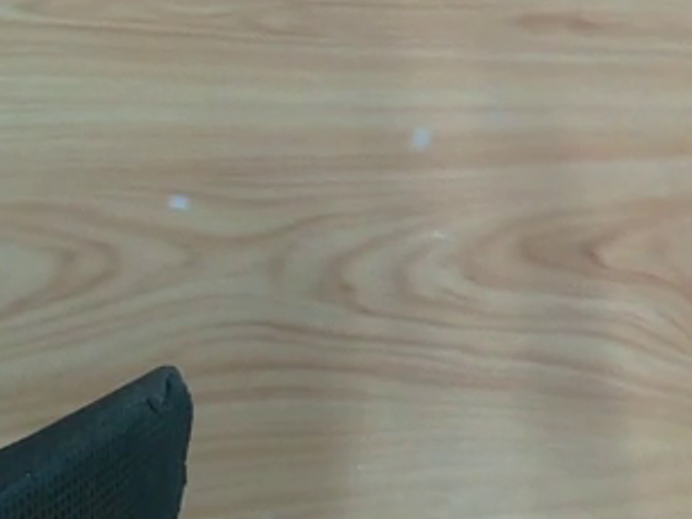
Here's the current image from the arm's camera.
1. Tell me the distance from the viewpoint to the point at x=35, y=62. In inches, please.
9.6 in.
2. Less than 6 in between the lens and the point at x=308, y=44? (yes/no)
No.
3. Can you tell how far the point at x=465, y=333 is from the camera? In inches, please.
10.1 in.
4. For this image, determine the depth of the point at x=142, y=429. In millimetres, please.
132 mm.
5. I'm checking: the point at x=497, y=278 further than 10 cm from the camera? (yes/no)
Yes.
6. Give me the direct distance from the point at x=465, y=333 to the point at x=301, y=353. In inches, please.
1.7 in.
